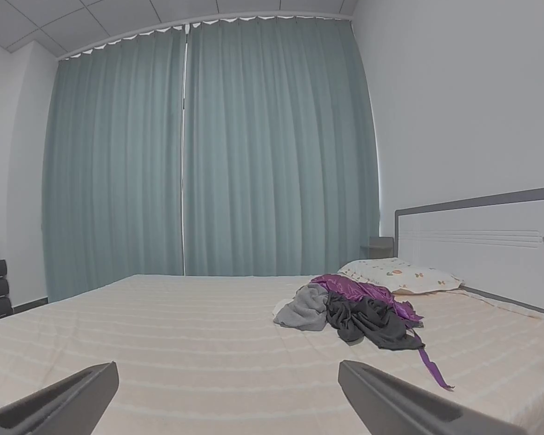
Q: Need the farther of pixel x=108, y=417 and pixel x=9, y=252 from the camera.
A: pixel x=9, y=252
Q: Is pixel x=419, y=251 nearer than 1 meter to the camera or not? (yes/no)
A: no
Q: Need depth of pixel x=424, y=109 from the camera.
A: 1.39 meters
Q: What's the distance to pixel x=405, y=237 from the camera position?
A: 1.61 meters
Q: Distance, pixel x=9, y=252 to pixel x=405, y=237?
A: 3.34 meters
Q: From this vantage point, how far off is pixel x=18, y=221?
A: 1.53 meters
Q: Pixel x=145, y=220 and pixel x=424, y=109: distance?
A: 2.25 meters
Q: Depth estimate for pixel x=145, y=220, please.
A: 1.92 meters
